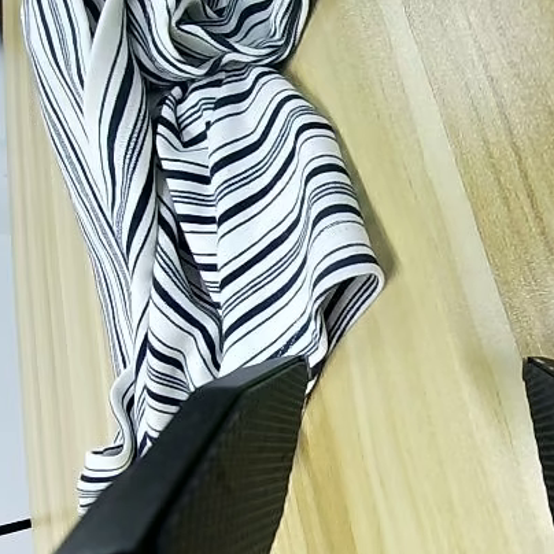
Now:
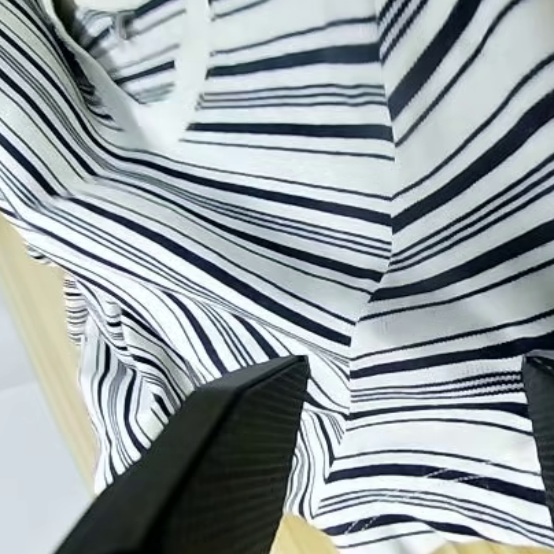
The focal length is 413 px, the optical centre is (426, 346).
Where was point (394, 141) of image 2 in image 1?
moved
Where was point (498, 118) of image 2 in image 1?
moved
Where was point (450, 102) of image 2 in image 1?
moved
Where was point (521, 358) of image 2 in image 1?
moved
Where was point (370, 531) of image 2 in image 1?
out of view
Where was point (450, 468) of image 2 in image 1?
out of view
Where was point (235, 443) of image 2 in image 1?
on the gripper
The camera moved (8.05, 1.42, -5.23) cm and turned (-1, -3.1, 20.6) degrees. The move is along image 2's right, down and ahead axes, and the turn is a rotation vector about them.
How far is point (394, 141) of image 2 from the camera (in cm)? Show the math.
Match in image 1: it moved, so can't triangulate
Depth by eye ≈ 10.2 cm
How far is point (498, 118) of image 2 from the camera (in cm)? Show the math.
Match in image 1: it moved, so can't triangulate
Depth by eye ≈ 8.1 cm
